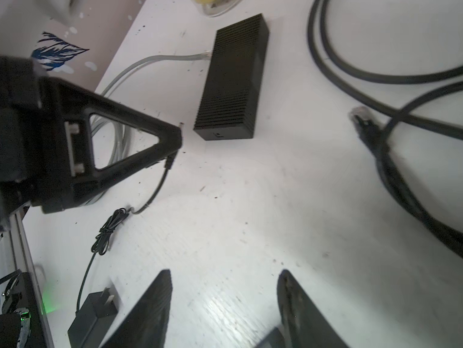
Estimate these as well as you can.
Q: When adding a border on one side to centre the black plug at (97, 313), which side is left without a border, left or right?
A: right
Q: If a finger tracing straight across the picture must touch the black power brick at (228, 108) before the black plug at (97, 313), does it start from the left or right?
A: right
